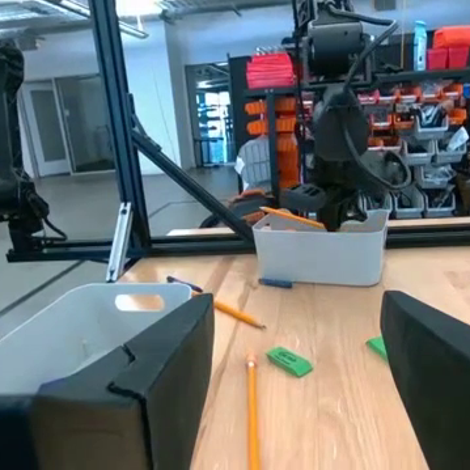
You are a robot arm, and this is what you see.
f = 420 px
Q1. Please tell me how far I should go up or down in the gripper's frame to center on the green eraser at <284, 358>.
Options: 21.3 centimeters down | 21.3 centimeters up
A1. 21.3 centimeters down

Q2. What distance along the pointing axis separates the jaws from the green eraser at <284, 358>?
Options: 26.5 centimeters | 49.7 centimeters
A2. 26.5 centimeters

